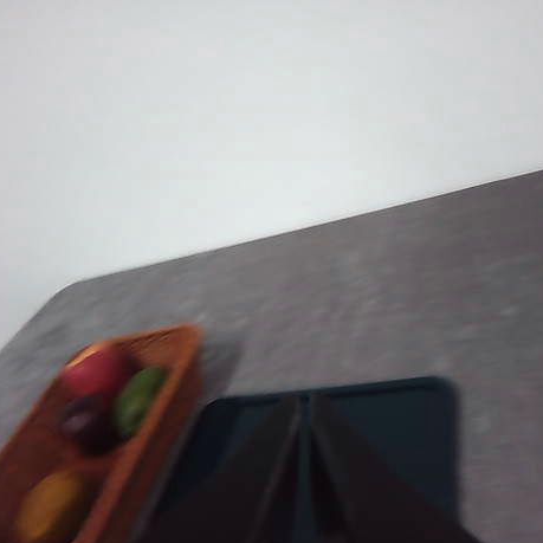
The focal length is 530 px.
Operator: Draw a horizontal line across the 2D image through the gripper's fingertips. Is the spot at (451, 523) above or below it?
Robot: below
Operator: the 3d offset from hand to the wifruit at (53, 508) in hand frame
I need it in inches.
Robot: left 8.5 in; down 11.0 in; forward 10.2 in
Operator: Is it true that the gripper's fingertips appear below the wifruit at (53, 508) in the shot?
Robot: no
